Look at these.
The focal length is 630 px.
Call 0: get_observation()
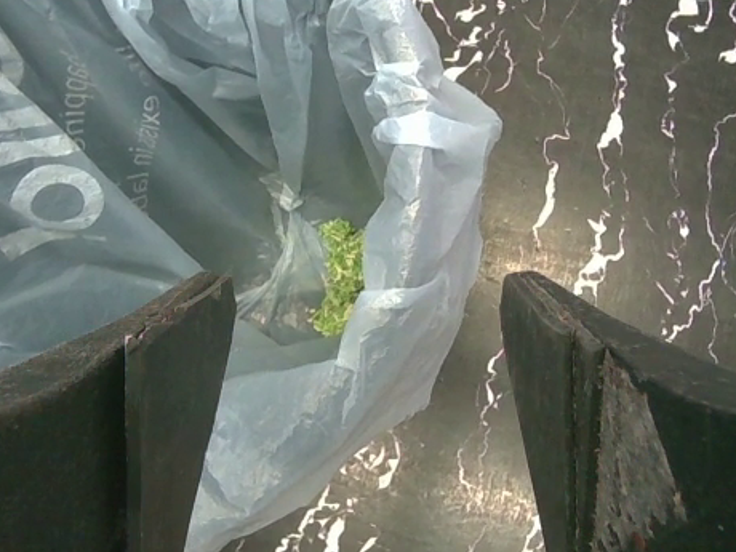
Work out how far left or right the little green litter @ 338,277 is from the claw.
18 millimetres left
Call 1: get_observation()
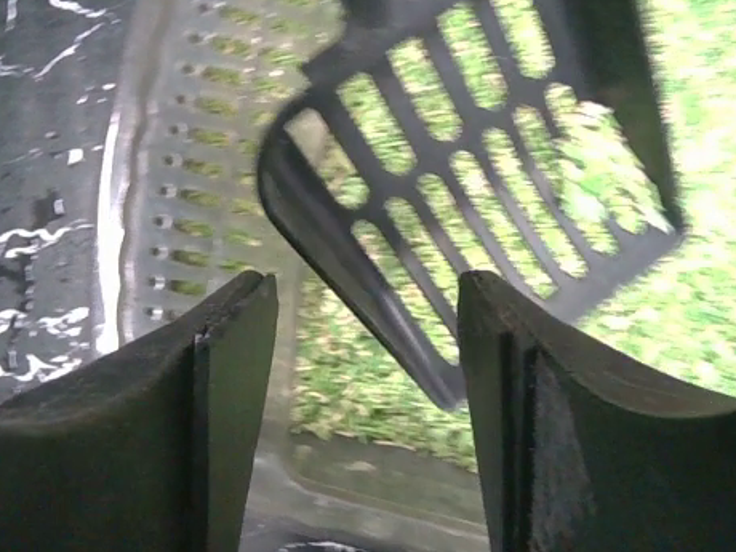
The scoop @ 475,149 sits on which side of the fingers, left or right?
right
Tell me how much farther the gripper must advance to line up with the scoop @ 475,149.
31 millimetres
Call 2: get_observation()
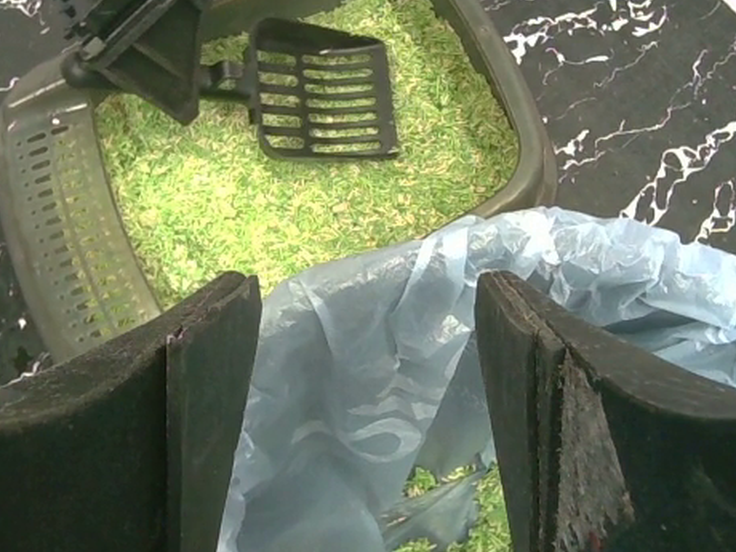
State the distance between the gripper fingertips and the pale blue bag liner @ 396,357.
76 millimetres
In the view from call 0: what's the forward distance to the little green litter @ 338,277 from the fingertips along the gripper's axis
153 millimetres
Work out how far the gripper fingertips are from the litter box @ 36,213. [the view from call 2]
333 millimetres
